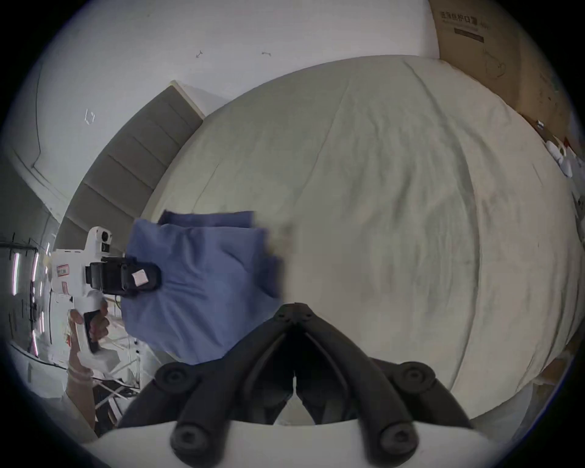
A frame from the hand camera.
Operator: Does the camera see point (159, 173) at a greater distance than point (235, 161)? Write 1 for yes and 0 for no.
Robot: 1
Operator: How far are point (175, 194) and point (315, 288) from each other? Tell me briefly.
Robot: Straight line: 49.4 cm.
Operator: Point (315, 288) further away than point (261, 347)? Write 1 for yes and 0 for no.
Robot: 1
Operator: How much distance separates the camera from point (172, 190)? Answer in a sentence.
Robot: That's 46.7 cm.
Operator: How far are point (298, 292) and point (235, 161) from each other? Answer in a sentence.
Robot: I'd say 31.4 cm.
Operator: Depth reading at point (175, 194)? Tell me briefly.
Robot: 43.7 cm or so.
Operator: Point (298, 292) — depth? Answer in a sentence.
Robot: The depth is 17.3 cm.
